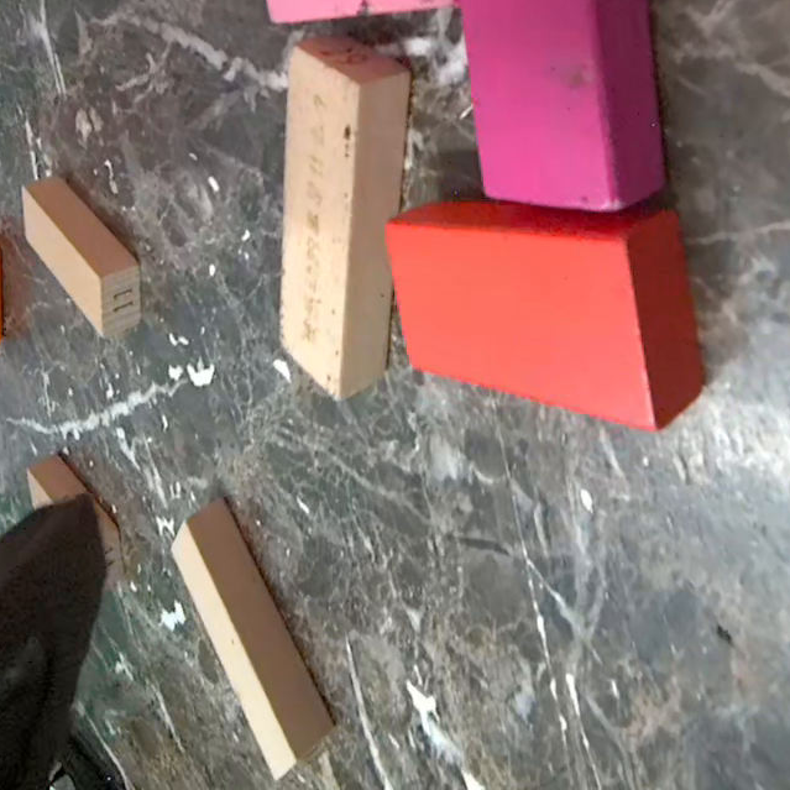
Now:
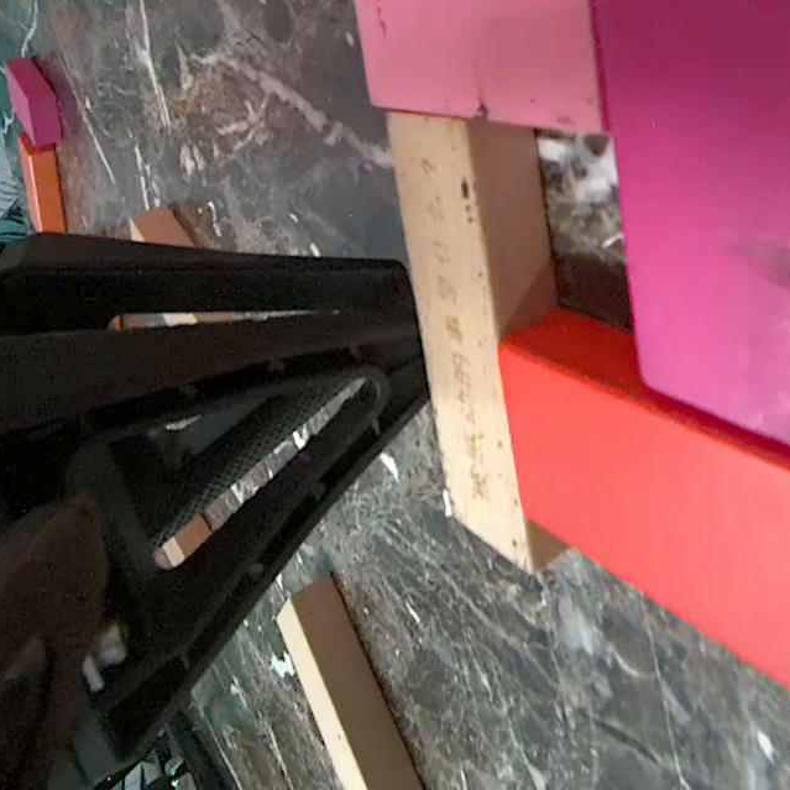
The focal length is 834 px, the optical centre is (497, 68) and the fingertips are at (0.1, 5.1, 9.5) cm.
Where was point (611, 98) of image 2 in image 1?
out of view
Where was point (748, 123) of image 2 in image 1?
out of view
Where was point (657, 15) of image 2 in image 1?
out of view
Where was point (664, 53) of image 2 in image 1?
out of view
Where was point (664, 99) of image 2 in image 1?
out of view
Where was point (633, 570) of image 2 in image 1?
[486, 374]
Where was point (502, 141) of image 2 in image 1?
[380, 46]
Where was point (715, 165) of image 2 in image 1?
[529, 11]
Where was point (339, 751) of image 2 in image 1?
[238, 667]
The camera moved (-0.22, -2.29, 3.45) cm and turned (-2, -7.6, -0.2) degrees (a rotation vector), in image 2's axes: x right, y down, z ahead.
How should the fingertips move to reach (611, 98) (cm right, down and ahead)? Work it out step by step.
In image 1: out of view, so can't triangulate
Depth by eye ≈ 10.4 cm
Right of the camera = (x − centre x) × depth / focal length = (611 − 497) × 10.4 / 834 = 1.4 cm
Down from the camera = (y − centre y) × depth / focal length = (98 − 68) × 10.4 / 834 = 0.4 cm
Offset = (right, down, depth) − fingertips = (1.4, 0.4, 10.4) − (0.1, 5.1, 9.5) = (1.3, -4.7, 0.9) cm
Between the fingers? no
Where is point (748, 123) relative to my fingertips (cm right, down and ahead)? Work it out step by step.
In image 1: out of view, so can't triangulate
Depth by eye ≈ 8.9 cm
Right of the camera = (x − centre x) × depth / focal length = (748 − 497) × 8.9 / 834 = 2.7 cm
Down from the camera = (y − centre y) × depth / focal length = (123 − 68) × 8.9 / 834 = 0.6 cm
Offset = (right, down, depth) − fingertips = (2.7, 0.6, 8.9) − (0.1, 5.1, 9.5) = (2.6, -4.5, -0.6) cm
Between the fingers? no
